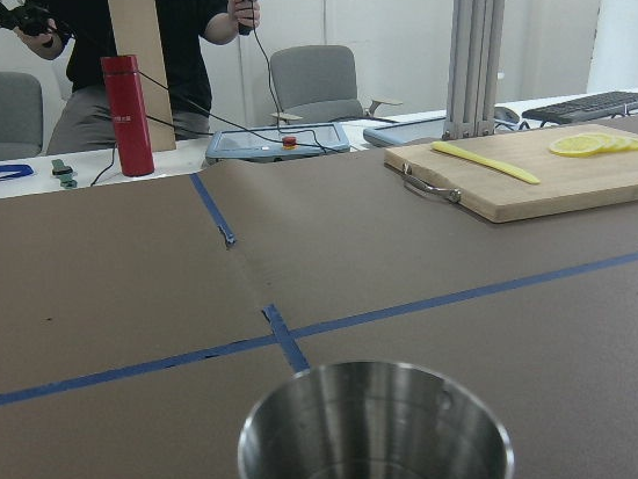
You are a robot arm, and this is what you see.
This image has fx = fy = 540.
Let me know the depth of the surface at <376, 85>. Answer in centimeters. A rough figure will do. 281
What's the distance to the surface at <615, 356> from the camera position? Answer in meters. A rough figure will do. 0.31
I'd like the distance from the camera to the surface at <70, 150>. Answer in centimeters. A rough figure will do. 145
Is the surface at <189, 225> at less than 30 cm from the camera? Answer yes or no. no
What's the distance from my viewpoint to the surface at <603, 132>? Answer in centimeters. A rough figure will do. 67
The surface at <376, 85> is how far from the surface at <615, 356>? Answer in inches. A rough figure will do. 104
